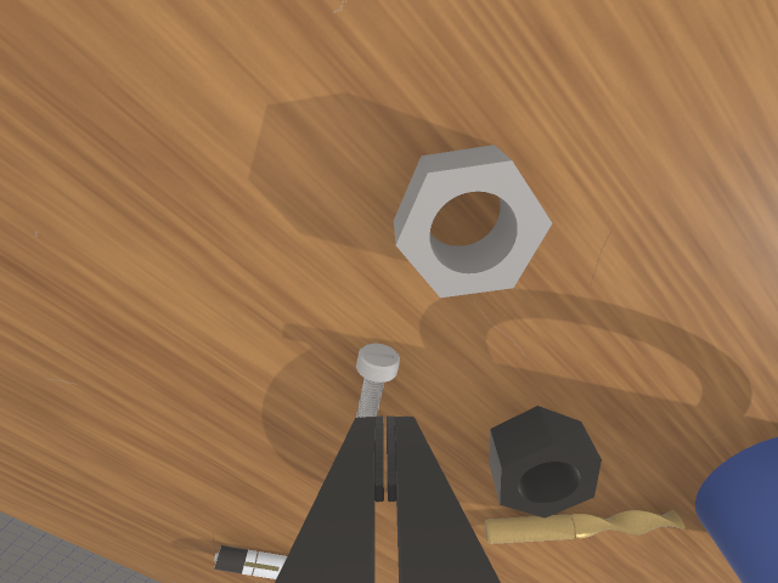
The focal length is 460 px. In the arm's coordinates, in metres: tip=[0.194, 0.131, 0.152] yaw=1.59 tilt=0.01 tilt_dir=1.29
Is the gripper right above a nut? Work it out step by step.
Nut: at (488, 253)
Spot straight below the gripper: (381, 291)
Error right in the image ~ 0.032 m
Error up in the image ~ 0.019 m
Image right, in the arm's axes = (cos(yaw), sin(yaw)) = (cos(1.59), sin(1.59)) = (-0.019, 1.000)
Image up, in the arm's axes = (-sin(yaw), cos(yaw)) = (-1.000, -0.019)
Move = error right * image right + error up * image up = 0.032 * (-0.019, 1.000) + 0.019 * (-1.000, -0.019) = (-0.020, 0.032) m
Target = tip + move = (0.194, 0.131) + (-0.020, 0.032) = (0.174, 0.163) m
Distance to move = sqrt((-0.020)**2 + 0.032**2) = 0.038 m
Lined up (within 0.02 m)? 0.038 >= 0.02, so no
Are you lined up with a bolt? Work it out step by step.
Bolt: at (376, 372)
Spot straight below the gripper: (381, 291)
Error right in the image ~ -0.002 m
Error up in the image ~ -0.024 m
Image right, in the arm's axes = (cos(yaw), sin(yaw)) = (cos(1.59), sin(1.59)) = (-0.019, 1.000)
Image up, in the arm's axes = (-sin(yaw), cos(yaw)) = (-1.000, -0.019)
Move = error right * image right + error up * image up = -0.002 * (-0.019, 1.000) + (-0.024) * (-1.000, -0.019) = (0.024, -0.002) m
Target = tip + move = (0.194, 0.131) + (0.024, -0.002) = (0.218, 0.129) m
Distance to move = sqrt(0.024**2 + (-0.002)**2) = 0.024 m
Lined up (within 0.02 m)? 0.024 >= 0.02, so no
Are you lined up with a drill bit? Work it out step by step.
Drill bit: at (574, 526)
Spot straight below the gripper: (381, 291)
Error right in the image ~ 0.089 m
Error up in the image ~ -0.124 m
Image right, in the arm's axes = (cos(yaw), sin(yaw)) = (cos(1.59), sin(1.59)) = (-0.019, 1.000)
Image up, in the arm's axes = (-sin(yaw), cos(yaw)) = (-1.000, -0.019)
Move = error right * image right + error up * image up = 0.089 * (-0.019, 1.000) + (-0.124) * (-1.000, -0.019) = (0.122, 0.091) m
Target = tip + move = (0.194, 0.131) + (0.122, 0.091) = (0.316, 0.222) m
Distance to move = sqrt(0.122**2 + 0.091**2) = 0.152 m
Lined up (within 0.02 m)? 0.152 >= 0.02, so no
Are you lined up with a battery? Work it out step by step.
Battery: at (248, 561)
Spot straight below the gripper: (381, 291)
Error right in the image ~ -0.067 m
Error up in the image ~ -0.146 m
Image right, in the arm's axes = (cos(yaw), sin(yaw)) = (cos(1.59), sin(1.59)) = (-0.019, 1.000)
Image up, in the arm's axes = (-sin(yaw), cos(yaw)) = (-1.000, -0.019)
Move = error right * image right + error up * image up = -0.067 * (-0.019, 1.000) + (-0.146) * (-1.000, -0.019) = (0.147, -0.064) m
Target = tip + move = (0.194, 0.131) + (0.147, -0.064) = (0.341, 0.067) m
Distance to move = sqrt(0.147**2 + (-0.064)**2) = 0.160 m
Lined up (within 0.02 m)? 0.160 >= 0.02, so no
